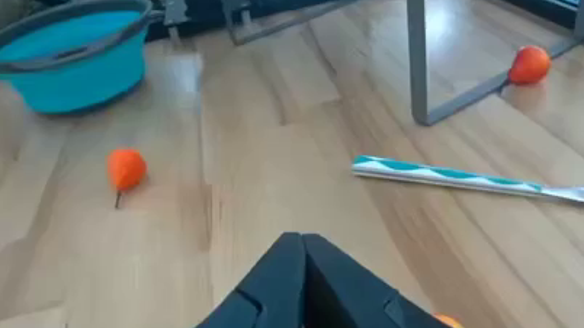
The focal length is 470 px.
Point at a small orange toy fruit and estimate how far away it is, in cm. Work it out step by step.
Pixel: (530, 67)
Endpoints: (523, 84), (538, 48)
Size in the image = √((538 - 523)² + (84 - 48)²) = 39 px
Physical size ≈ 3.1 cm
Depth = focal length × physical size / size in the image = 470 × 3.1 / 39 = 37.4 cm
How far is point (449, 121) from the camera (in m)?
0.381
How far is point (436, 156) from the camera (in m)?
0.345
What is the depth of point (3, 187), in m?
0.419
